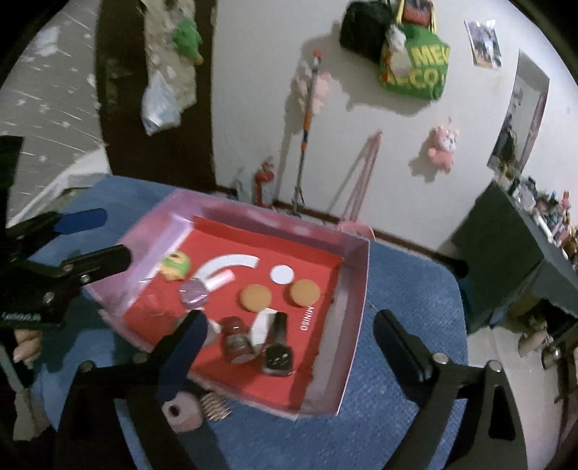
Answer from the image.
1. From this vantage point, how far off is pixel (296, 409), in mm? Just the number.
190
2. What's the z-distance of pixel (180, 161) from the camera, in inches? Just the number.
45.4
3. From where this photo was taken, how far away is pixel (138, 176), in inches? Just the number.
34.0
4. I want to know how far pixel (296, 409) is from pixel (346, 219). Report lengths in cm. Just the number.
138.6
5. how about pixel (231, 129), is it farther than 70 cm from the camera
yes
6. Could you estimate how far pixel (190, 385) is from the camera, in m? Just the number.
0.198
